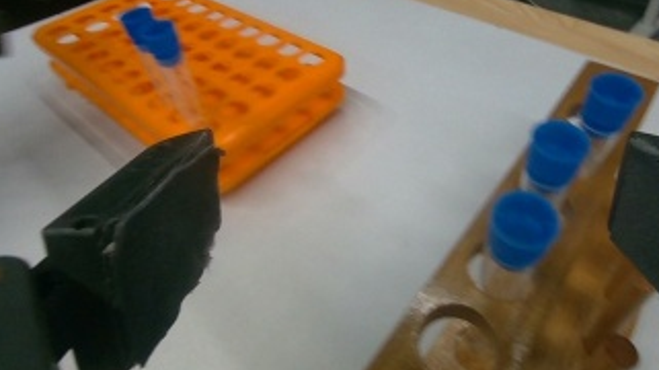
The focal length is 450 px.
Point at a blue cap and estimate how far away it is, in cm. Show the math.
Pixel: (524, 220)
Endpoints: (524, 192), (524, 268)
Size in pixels = 268 - 192 = 76 px
True size: about 1.9 cm
Distance from the camera = focal length * true size / size in pixels = 450 * 1.9 / 76 = 11.2 cm
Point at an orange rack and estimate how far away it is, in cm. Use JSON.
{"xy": [265, 72], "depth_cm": 29.8}
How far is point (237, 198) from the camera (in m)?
0.281
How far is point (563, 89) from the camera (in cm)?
34.7
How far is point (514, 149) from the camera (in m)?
0.302
